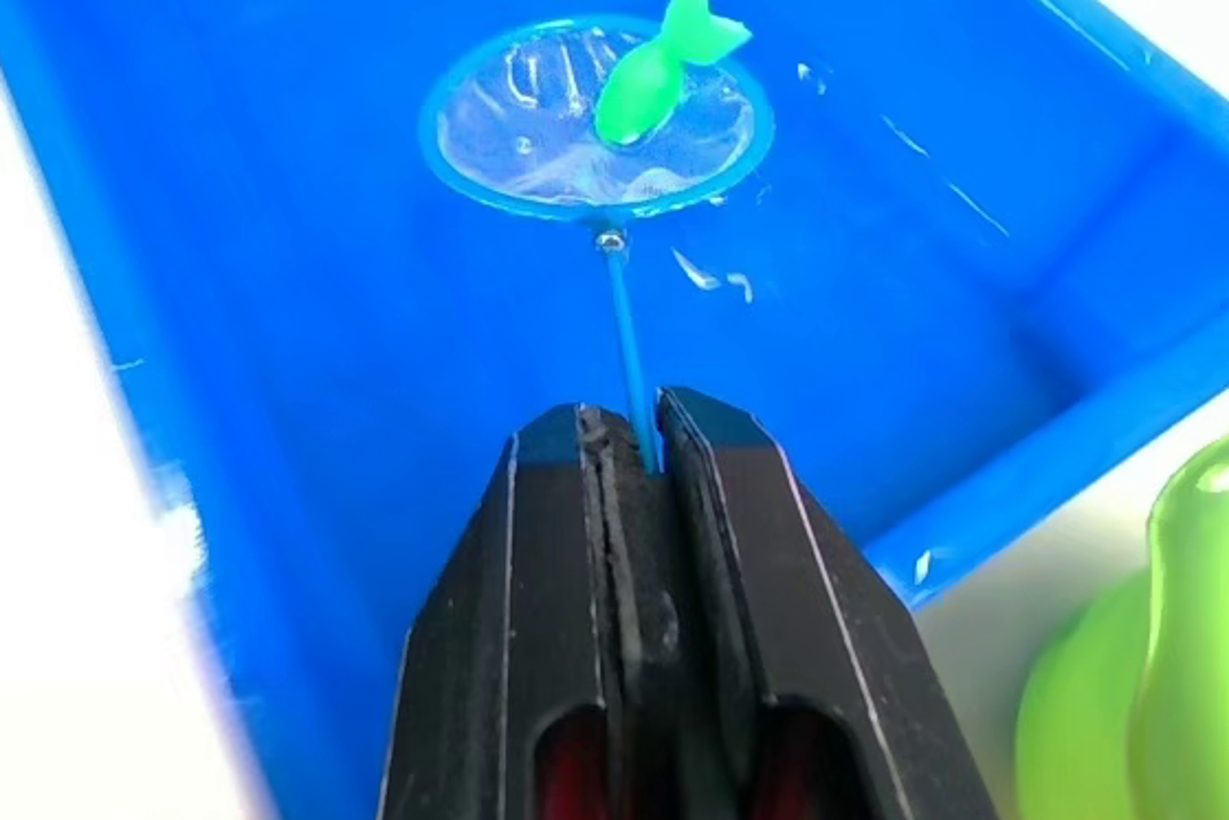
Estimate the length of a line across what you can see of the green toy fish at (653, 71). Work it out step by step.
Actual span ≈ 3.5 cm
Edge pixels: (595, 128), (710, 16)
Span in the image = sqrt((710 - 595)^2 + (128 - 16)^2) = 161 px
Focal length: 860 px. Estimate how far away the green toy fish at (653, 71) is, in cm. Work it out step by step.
Depth = focal length * actual span / span in the image = 860 * 3.5 / 161 = 18.7 cm
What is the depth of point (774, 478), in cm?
7.0
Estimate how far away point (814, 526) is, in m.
0.067
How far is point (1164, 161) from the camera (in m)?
0.163
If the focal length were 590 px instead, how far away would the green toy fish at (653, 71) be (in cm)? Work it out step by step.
Depth = focal length * actual span / span in the image = 590 * 3.5 / 161 = 12.8 cm
